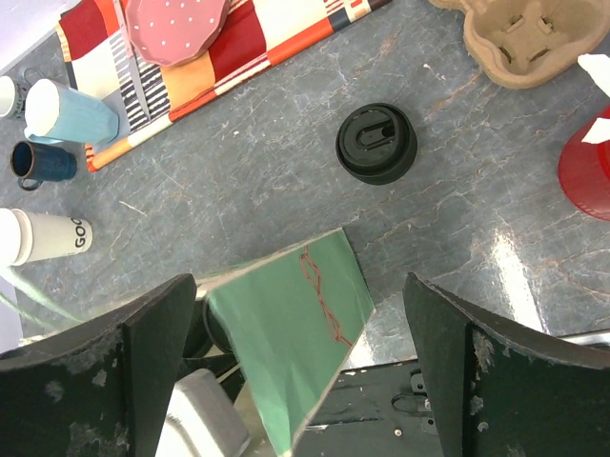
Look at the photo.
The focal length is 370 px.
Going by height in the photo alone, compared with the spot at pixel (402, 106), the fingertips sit lower.
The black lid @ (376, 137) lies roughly 304 millimetres from the fingertips.
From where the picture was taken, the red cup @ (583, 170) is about 307 millimetres away.
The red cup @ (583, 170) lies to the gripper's right.
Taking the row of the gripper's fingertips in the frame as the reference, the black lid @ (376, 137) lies above it.
